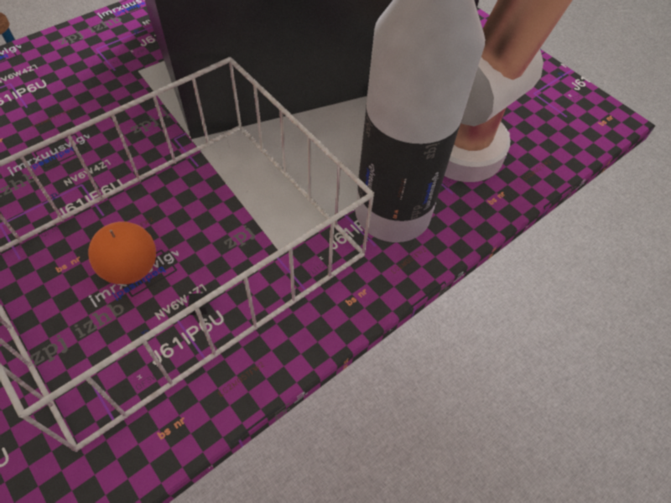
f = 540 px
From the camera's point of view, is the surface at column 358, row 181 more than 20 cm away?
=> yep
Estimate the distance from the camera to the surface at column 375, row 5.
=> 61.9 cm
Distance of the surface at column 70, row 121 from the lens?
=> 68.7 cm
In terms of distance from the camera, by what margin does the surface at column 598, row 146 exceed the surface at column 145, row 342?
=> 27.5 cm
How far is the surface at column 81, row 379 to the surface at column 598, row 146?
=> 64.4 cm
